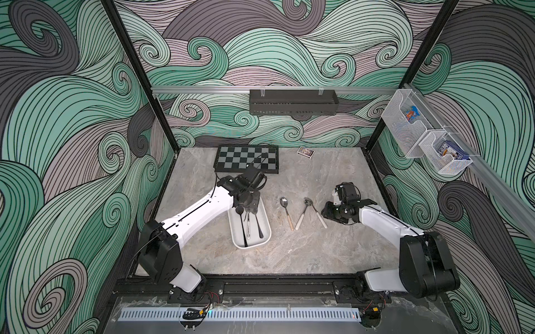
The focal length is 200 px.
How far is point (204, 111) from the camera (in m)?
1.087
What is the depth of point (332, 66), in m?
0.908
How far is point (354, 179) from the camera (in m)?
1.101
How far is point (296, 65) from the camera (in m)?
0.908
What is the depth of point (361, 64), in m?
0.901
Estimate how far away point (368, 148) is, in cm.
125.2
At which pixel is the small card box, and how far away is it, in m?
(308, 153), 1.199 m
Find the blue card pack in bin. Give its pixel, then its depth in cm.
(446, 147), 68.6 cm
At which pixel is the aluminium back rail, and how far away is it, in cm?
(275, 88), 95.9 cm
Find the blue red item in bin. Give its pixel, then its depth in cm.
(411, 115), 84.8 cm
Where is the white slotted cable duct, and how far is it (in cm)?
(254, 314), 71.2 cm
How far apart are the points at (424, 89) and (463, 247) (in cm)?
62.1
